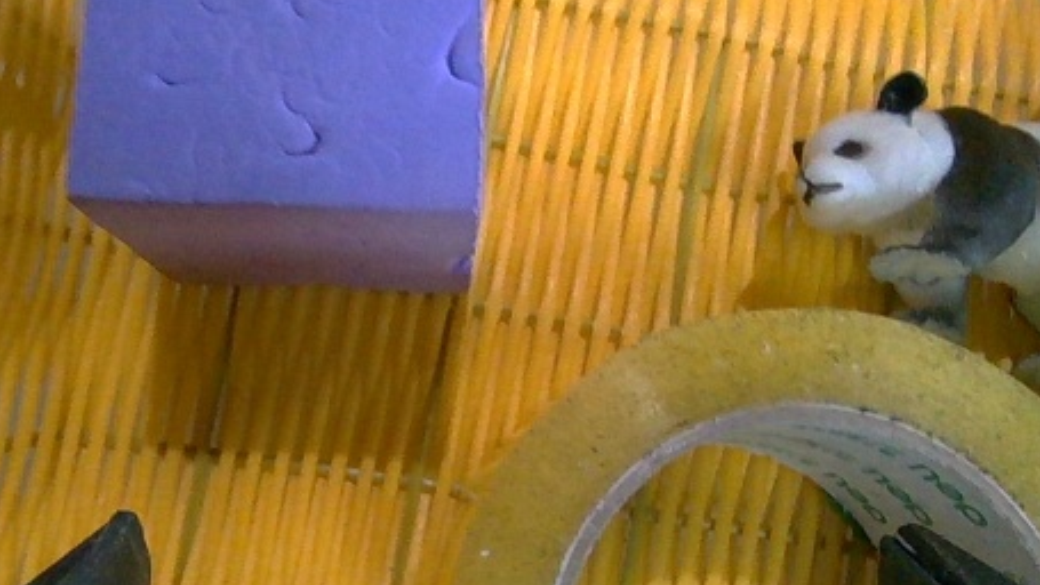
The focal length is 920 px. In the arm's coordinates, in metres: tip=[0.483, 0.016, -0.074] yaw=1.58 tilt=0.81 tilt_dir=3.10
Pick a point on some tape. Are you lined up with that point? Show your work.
Tape: at (908, 428)
Where the gripper would land if lowered straight down: (466, 567)
Gap right in the image ≈ 0.065 m
Gap up in the image ≈ 0.020 m
Image right, in the arm's axes = (cos(yaw), sin(yaw)) = (cos(1.58), sin(1.58)) = (-0.009, 1.000)
Image up, in the arm's axes = (-sin(yaw), cos(yaw)) = (-1.000, -0.009)
Move = gap right × image right + gap up × image up = 0.065 × (-0.009, 1.000) + 0.020 × (-1.000, -0.009) = (-0.021, 0.065) m
Target = tip + move = (0.483, 0.016) + (-0.021, 0.065) = (0.462, 0.081) m
Length of the move = √((-0.021)² + 0.065²) = 0.068 m
Lined up (within 0.02 m)? 0.068 ≥ 0.02, so no
